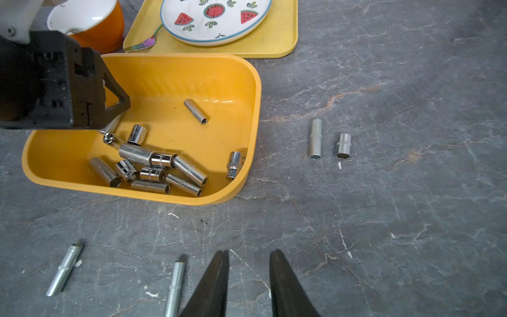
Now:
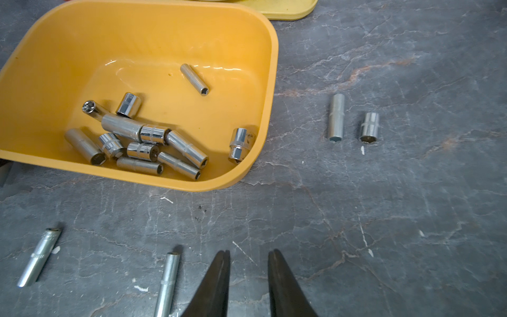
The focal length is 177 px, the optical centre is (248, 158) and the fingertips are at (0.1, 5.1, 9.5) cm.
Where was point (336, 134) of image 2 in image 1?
[315, 153]
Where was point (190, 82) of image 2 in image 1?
[192, 114]
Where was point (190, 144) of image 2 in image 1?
[193, 166]
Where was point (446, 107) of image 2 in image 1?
[409, 125]
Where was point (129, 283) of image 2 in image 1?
[141, 290]
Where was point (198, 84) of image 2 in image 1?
[199, 115]
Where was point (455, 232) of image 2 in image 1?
[422, 233]
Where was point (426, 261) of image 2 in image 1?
[398, 260]
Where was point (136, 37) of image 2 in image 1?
[147, 80]
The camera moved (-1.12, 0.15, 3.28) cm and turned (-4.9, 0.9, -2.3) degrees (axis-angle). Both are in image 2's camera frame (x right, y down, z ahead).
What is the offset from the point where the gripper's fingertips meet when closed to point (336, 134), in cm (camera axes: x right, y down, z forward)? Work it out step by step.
In image 1: (315, 153)
Lens distortion: small
Corrected for the turn = (315, 153) rotated by (4.9, -0.9, 2.3) degrees = (313, 140)
Shift in x = 313 - 336 = -23 px
Pixels from centre = 313 - 248 = 65 px
Depth = (focal length × move right - pixels from centre × move ahead) / shift = (177 × (-1.12) - 65 × 3.28) / (-23) = (-198.24 - 213.2) / (-23) = -411.44 / (-23) = 17.9 cm
Right of the camera ≈ 8.9 cm
Down from the camera ≈ -2.2 cm
Offset = (right, down, depth) - fingertips = (8.9, -2.2, 17.9) - (0.1, 5.1, 9.5) = (8.8, -7.3, 8.4) cm
Between the fingers? no
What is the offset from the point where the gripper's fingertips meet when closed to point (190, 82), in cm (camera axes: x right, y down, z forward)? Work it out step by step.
In image 1: (192, 114)
Lens distortion: small, but non-square pixels can throw off triangulation
Depth ≈ 21.8 cm
Right of the camera ≈ -7.1 cm
Down from the camera ≈ -8.6 cm
Offset = (right, down, depth) - fingertips = (-7.1, -8.6, 21.8) - (0.1, 5.1, 9.5) = (-7.2, -13.7, 12.3) cm
Between the fingers? no
